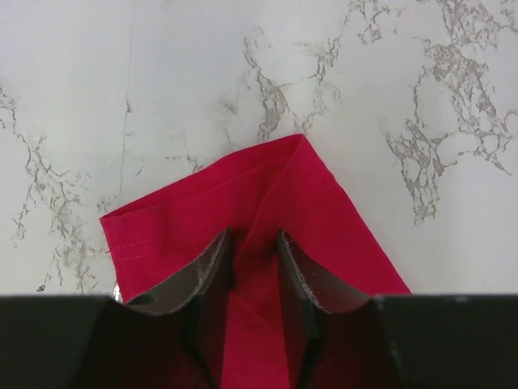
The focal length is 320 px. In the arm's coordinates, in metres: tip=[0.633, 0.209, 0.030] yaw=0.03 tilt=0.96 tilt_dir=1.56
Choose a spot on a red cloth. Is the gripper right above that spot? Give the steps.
Red cloth: at (269, 186)
Spot straight below the gripper: (253, 239)
Error right in the picture ≈ 0.009 m
Error up in the picture ≈ 0.025 m
Picture right, in the arm's axes = (cos(yaw), sin(yaw)) = (cos(0.03), sin(0.03)) = (1.000, 0.030)
Picture up, in the arm's axes = (-sin(yaw), cos(yaw)) = (-0.030, 1.000)
Move = error right × picture right + error up × picture up = 0.009 × (1.000, 0.030) + 0.025 × (-0.030, 1.000) = (0.008, 0.025) m
Goal = tip + move = (0.633, 0.209) + (0.008, 0.025) = (0.641, 0.234) m
Length of the move = √(0.008² + 0.025²) = 0.026 m
Lined up (within 0.02 m)? 0.026 ≥ 0.02, so no
